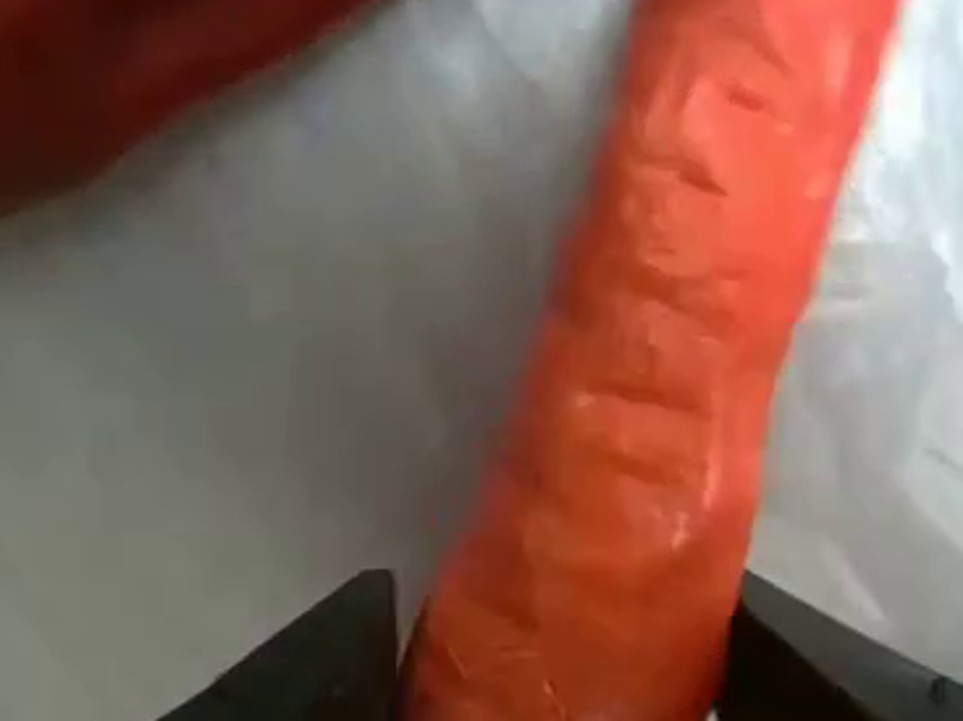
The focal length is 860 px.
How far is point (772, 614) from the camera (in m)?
0.089
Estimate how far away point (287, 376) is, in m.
0.116
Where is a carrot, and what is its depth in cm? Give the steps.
Pixel: (573, 630)
Opposite edges: (522, 399), (759, 475)
Apparent size = √((759 - 522)² + (475 - 399)²) = 249 px
Real size ≈ 2.7 cm
Depth = focal length · real size / apparent size = 860 · 2.7 / 249 = 9.3 cm
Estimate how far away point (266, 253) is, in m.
0.110
